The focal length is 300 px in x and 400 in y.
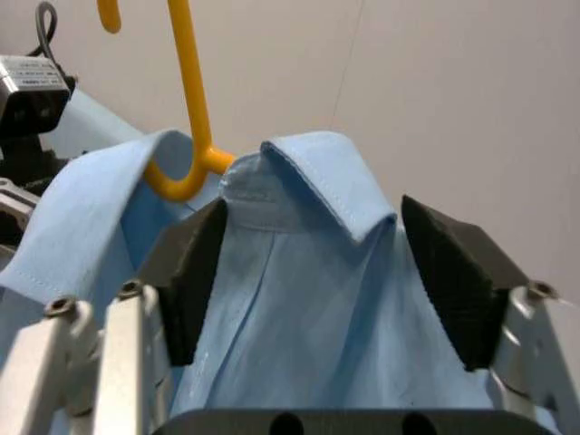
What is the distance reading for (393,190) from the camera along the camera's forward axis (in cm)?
54.7

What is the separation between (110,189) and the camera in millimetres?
153

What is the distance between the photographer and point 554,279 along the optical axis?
0.455m

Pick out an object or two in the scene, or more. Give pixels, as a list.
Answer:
- collar (313, 167)

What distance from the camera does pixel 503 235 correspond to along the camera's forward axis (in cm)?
48.2
